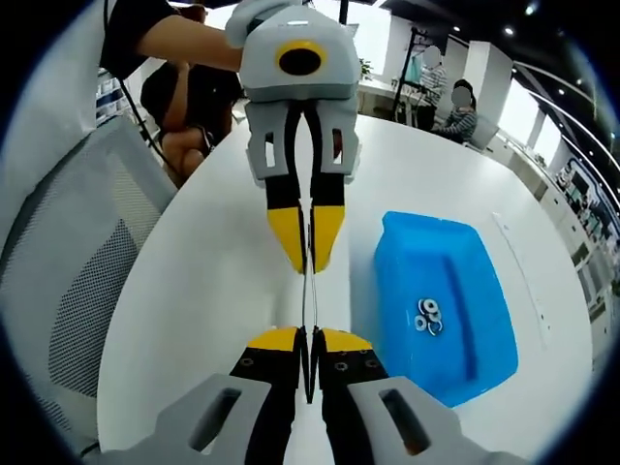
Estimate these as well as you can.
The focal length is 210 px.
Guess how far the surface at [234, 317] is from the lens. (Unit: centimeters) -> about 15.4 centimeters
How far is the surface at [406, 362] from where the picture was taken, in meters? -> about 0.105 meters
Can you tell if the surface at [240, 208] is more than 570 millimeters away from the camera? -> no
